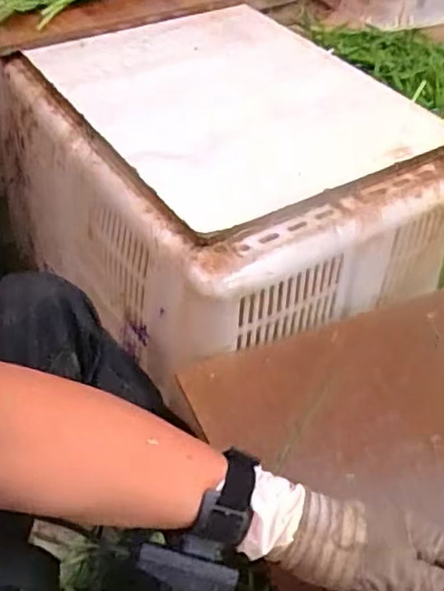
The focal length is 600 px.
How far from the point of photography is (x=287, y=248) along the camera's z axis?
579 mm

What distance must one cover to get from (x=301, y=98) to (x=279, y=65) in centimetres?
8.8

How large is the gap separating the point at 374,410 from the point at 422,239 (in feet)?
0.715

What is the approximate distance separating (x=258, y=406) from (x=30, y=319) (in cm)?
21.8

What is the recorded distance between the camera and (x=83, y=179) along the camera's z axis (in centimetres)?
68.0

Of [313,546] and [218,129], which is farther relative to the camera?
[218,129]

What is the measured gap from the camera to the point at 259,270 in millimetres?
565

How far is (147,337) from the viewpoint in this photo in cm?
68.3

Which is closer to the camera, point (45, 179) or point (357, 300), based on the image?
point (357, 300)

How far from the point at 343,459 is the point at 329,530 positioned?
140 mm

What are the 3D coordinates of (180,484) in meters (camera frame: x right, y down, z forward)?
(-0.027, 0.120, 0.383)

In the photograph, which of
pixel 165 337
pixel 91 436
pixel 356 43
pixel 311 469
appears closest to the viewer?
pixel 91 436

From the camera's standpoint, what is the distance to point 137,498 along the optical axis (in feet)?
1.232

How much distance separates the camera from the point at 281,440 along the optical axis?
0.527 metres

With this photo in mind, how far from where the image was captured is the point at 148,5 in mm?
896

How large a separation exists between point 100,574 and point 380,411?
0.386m

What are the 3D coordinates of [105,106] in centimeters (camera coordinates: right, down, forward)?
(-14.4, -23.0, 72.8)

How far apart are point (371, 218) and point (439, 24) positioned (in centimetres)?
158.4

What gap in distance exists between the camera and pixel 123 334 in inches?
27.94

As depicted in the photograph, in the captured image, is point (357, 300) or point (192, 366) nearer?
point (192, 366)

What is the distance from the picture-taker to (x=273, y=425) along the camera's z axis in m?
0.537

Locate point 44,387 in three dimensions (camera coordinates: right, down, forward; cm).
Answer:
(-11.0, 5.7, 36.6)

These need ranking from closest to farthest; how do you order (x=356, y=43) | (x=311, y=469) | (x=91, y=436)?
(x=91, y=436), (x=311, y=469), (x=356, y=43)
